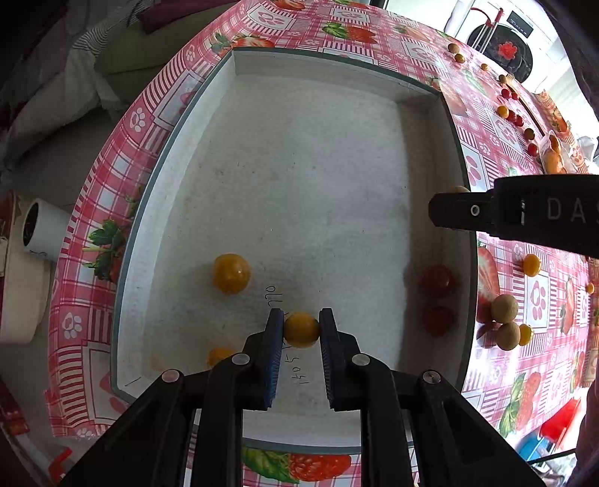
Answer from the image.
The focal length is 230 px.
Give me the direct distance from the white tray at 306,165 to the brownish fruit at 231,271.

0.091 metres

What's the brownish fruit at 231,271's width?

0.021 metres

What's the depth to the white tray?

0.155 metres

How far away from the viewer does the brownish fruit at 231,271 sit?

0.117 metres

